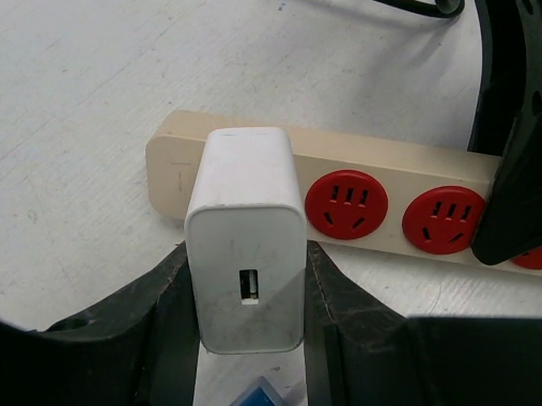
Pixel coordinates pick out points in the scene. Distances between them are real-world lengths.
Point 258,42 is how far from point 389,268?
6.2 inches
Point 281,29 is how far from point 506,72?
5.4 inches
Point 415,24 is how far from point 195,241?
9.0 inches
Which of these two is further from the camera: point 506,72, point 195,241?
Point 506,72
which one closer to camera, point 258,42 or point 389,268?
Point 389,268
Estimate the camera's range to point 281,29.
10.4 inches
